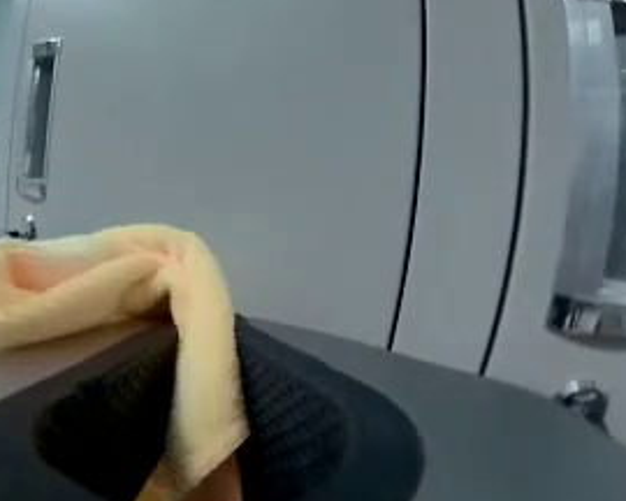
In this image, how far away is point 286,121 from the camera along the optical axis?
121 mm

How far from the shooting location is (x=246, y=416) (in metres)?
0.102

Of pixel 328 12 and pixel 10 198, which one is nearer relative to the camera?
pixel 328 12

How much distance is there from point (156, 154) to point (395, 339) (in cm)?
12.1

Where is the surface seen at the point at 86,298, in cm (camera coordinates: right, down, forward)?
(-6.3, 1.7, 9.1)

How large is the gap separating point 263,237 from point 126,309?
2.20 inches

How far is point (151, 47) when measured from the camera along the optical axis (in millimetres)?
131

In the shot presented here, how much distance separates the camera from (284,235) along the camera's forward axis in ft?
0.430

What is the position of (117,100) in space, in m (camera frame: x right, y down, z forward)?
(-0.095, -0.071, 0.144)

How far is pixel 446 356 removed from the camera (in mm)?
123

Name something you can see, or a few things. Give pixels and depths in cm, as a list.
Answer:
- cloth [91,277]: 9.2 cm

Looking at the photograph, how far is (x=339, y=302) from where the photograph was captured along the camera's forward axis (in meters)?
0.130

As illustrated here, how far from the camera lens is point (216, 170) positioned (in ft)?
0.439

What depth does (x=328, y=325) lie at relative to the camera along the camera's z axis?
0.438ft

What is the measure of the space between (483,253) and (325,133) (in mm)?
63

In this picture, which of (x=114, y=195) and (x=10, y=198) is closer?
(x=114, y=195)

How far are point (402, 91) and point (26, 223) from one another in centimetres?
23.4

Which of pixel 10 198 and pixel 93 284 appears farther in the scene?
pixel 10 198
